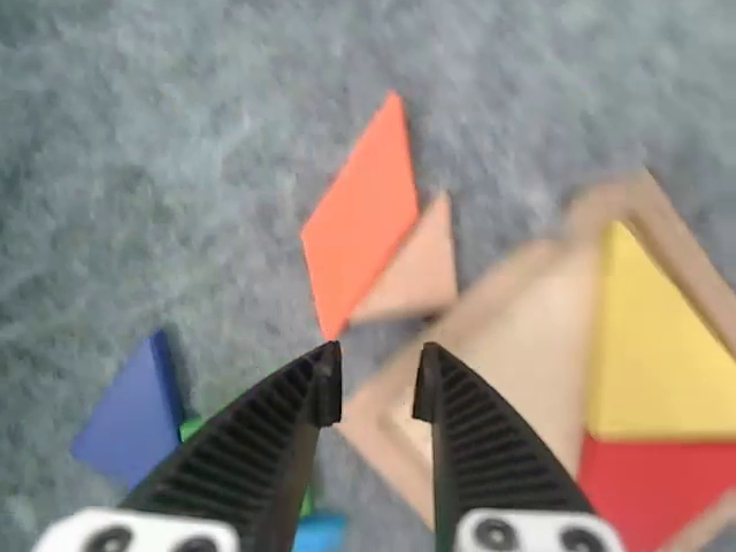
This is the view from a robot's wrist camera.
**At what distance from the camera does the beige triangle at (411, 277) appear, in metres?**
Maybe 0.161 m.

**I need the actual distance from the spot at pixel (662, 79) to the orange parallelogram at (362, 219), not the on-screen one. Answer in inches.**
It comes to 4.0 in.

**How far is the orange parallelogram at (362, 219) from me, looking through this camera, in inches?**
About 6.1 in from the camera.

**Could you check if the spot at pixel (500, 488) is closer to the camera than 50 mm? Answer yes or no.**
No.

